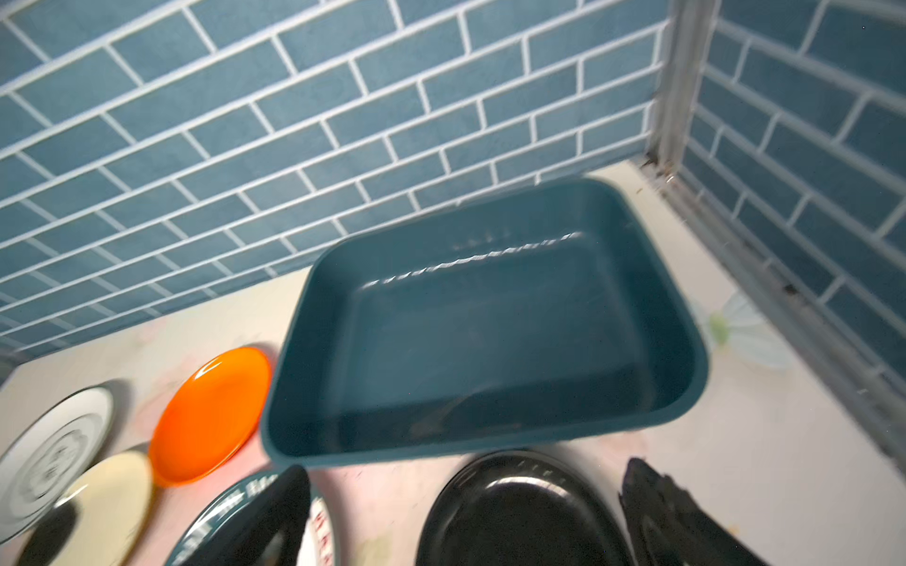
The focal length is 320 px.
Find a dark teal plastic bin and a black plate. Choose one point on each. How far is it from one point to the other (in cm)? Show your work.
Dark teal plastic bin: pixel (492, 325), depth ≈ 34.5 cm
Black plate: pixel (517, 511), depth ≈ 24.3 cm
Gap across the image ≈ 12.5 cm
Depth gap = 34.5 - 24.3 = 10.2 cm
Straight-line distance = √(gap across the image² + depth gap²) = √(12.5² + 10.2²) = 16.1 cm
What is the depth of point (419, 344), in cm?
35.7
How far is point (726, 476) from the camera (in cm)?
22.8
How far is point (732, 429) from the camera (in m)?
0.243
